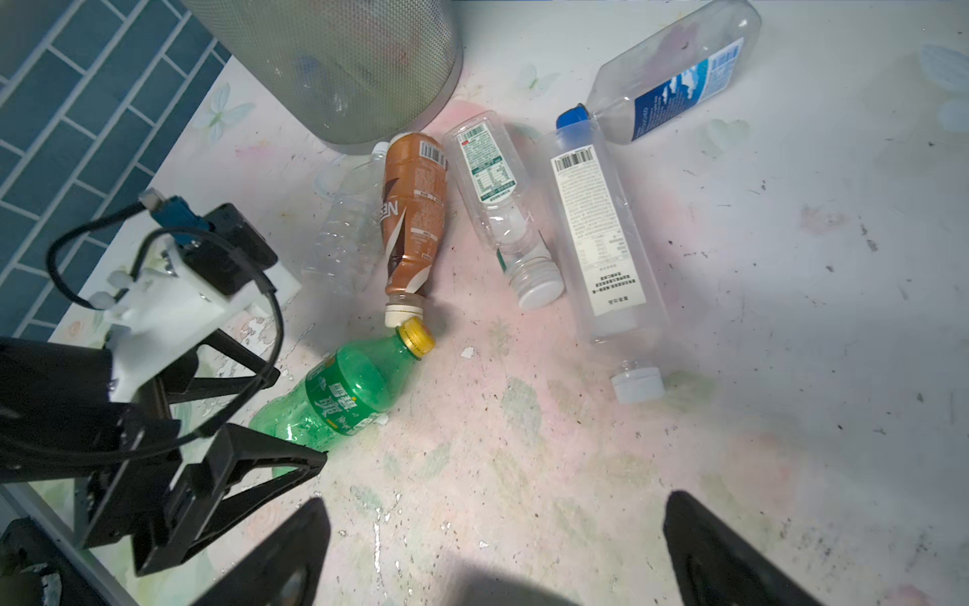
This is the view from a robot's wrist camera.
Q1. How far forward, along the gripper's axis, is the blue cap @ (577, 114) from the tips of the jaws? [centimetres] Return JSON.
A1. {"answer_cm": 27.3}

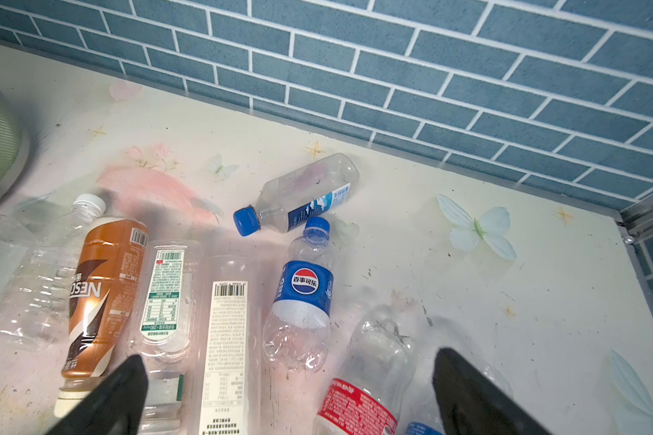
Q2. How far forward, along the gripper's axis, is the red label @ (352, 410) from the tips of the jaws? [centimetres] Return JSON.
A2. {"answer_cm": 8.4}

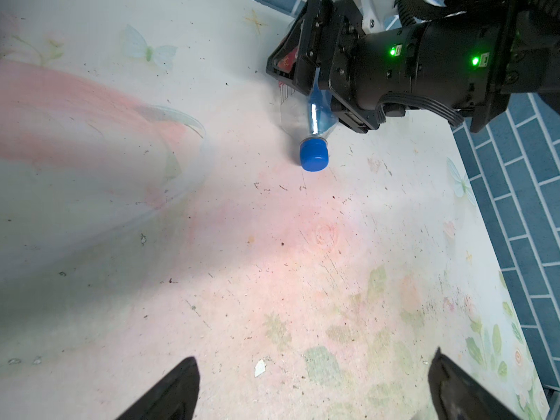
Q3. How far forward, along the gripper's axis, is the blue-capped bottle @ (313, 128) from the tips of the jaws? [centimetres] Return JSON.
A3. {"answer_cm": 23.0}

